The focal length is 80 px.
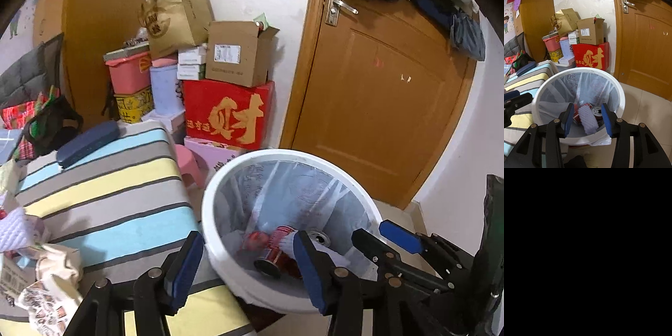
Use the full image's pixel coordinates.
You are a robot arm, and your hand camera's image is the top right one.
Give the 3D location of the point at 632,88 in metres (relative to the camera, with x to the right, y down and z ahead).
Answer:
(0.532, 0.053, 0.855)

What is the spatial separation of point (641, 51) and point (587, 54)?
21.90 inches

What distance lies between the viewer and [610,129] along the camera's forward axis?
0.216 feet

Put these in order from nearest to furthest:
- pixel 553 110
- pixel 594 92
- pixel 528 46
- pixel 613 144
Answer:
pixel 553 110, pixel 594 92, pixel 613 144, pixel 528 46

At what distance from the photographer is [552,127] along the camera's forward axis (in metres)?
0.062

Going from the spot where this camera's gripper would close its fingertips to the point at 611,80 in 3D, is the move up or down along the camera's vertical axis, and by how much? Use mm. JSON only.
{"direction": "up", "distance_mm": 51}

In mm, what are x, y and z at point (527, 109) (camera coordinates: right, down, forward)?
(-171, 70, 167)

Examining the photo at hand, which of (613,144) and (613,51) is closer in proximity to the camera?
(613,144)

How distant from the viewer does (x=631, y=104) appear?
2.313ft

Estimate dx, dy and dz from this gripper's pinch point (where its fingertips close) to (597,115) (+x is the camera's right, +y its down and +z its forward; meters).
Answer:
(0.031, 0.058, 0.100)

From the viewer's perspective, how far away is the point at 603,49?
2.242 ft

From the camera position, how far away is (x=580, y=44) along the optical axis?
2.519 feet

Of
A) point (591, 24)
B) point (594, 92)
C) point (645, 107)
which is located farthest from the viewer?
point (645, 107)

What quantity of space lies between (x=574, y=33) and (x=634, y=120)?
3.343 ft

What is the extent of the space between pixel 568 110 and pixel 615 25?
2.737 feet

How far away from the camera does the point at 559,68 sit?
1.005 metres

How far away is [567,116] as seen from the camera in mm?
83

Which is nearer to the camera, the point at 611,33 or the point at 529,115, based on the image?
the point at 529,115

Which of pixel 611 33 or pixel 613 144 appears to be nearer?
pixel 613 144

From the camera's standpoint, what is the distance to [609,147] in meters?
0.435

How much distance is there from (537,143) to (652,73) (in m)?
0.928

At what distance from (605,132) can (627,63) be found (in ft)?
2.611

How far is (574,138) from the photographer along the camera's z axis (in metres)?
0.109

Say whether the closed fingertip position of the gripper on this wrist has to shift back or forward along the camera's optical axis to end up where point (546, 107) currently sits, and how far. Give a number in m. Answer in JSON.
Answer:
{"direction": "forward", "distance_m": 0.074}

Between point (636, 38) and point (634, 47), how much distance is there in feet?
0.310

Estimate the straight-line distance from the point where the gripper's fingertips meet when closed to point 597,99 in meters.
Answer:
0.167

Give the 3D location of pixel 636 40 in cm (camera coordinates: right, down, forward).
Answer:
(44.0, -39.2, 54.4)
